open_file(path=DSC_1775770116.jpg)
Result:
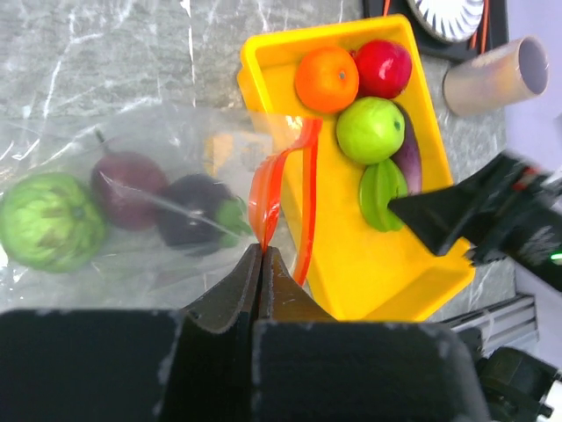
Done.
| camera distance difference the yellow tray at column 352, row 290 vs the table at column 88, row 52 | 5.6 in |
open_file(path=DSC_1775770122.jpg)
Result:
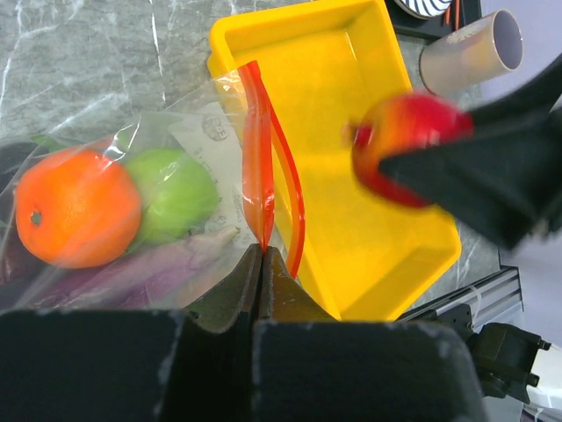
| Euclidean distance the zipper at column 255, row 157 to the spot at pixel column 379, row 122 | 3.7 in |
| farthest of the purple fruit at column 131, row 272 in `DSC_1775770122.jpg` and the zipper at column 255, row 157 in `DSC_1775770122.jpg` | the purple fruit |
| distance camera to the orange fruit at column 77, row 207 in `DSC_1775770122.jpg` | 8.5 in |
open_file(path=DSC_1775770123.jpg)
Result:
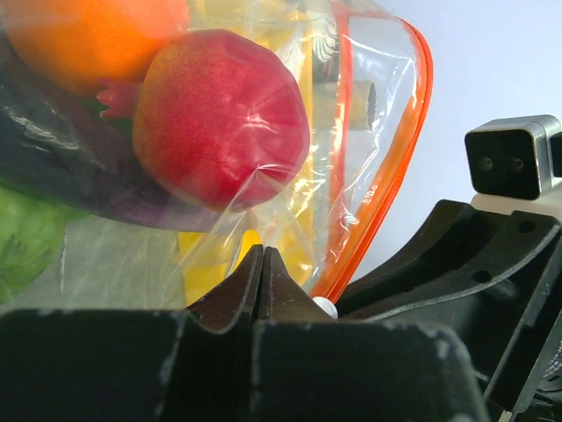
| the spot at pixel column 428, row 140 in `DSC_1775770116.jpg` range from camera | 18.1 in |
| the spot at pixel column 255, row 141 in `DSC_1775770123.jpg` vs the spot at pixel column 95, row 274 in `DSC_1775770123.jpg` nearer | the spot at pixel column 255, row 141 in `DSC_1775770123.jpg` |
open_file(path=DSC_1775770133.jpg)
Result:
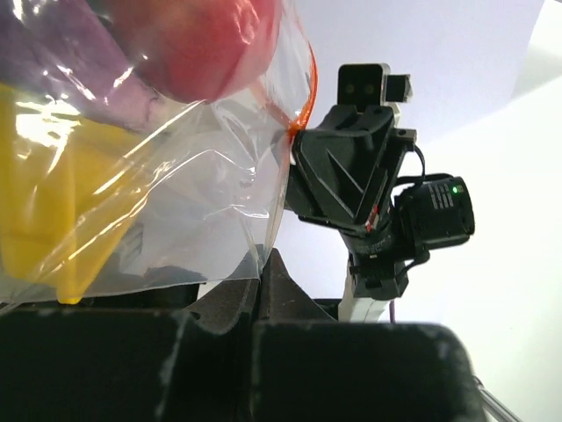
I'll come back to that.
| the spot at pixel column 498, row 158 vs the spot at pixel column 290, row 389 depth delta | 33.6 in |
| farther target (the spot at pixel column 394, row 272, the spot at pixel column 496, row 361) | the spot at pixel column 496, row 361 |
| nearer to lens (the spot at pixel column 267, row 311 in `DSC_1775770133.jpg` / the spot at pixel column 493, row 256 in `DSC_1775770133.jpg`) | the spot at pixel column 267, row 311 in `DSC_1775770133.jpg` |
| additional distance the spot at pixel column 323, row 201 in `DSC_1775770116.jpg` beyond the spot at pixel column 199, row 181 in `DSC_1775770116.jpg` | 3.3 in |
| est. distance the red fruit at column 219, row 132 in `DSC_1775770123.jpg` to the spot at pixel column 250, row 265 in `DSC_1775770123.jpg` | 2.2 in |
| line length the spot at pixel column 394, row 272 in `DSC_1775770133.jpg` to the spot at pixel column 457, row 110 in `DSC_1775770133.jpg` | 25.5 in |
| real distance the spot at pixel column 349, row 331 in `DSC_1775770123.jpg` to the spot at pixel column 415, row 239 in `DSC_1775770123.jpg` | 6.9 in |
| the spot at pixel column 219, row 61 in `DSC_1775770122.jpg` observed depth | 12.3 in |
